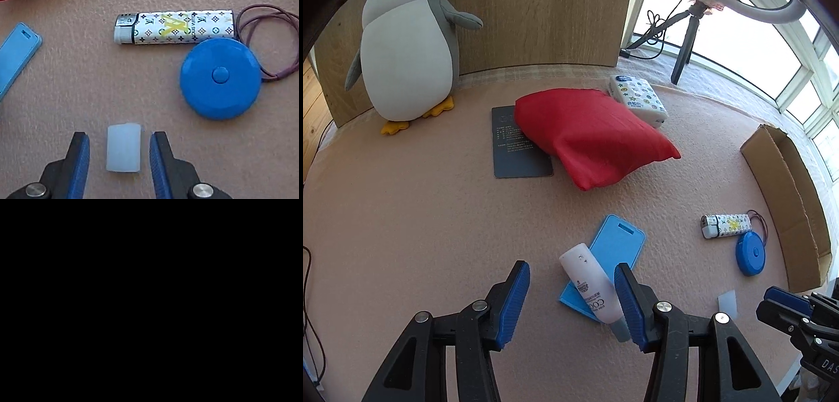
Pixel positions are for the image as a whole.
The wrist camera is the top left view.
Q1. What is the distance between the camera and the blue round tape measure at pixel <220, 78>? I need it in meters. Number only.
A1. 0.146

